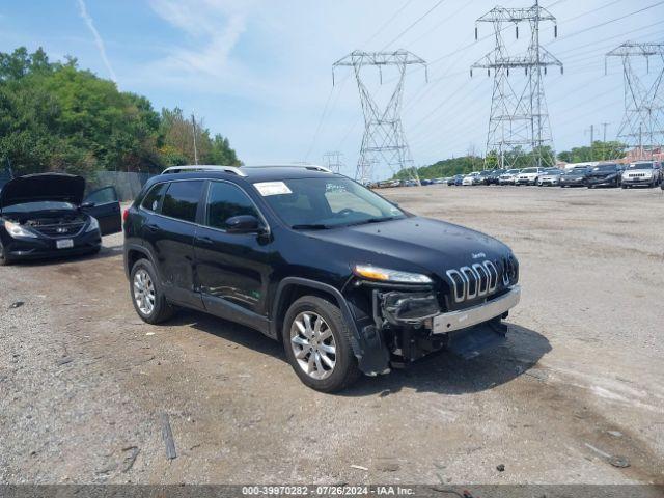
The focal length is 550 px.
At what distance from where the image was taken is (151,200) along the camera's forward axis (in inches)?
255

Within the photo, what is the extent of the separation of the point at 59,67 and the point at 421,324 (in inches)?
3001

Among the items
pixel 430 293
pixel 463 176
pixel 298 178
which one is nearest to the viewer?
pixel 430 293

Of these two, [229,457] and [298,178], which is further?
[298,178]

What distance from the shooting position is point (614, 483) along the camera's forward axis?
3.09 metres

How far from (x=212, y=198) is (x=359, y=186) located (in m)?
1.62

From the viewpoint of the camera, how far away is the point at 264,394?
4.36 metres

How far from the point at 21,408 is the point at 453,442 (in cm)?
320

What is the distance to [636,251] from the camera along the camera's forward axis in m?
10.6

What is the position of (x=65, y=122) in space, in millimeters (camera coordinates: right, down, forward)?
(-24034, -11385, 50062)

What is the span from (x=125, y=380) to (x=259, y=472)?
6.43 ft

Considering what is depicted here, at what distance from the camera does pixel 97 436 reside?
375 centimetres

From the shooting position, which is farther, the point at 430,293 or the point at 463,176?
the point at 463,176

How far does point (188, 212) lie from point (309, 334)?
2163 millimetres

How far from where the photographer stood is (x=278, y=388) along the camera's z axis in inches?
175

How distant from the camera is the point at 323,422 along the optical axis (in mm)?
3875

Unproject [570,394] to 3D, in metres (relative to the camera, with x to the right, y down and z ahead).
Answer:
(1.81, 1.11, 4.20)

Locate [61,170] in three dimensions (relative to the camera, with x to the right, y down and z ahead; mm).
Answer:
(-17263, -5003, 35406)

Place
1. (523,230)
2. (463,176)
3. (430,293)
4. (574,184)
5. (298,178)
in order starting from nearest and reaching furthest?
(430,293) → (298,178) → (523,230) → (574,184) → (463,176)

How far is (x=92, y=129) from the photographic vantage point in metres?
53.5

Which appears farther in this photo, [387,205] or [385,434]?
[387,205]

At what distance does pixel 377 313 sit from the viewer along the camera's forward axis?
404 centimetres

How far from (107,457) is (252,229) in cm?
206
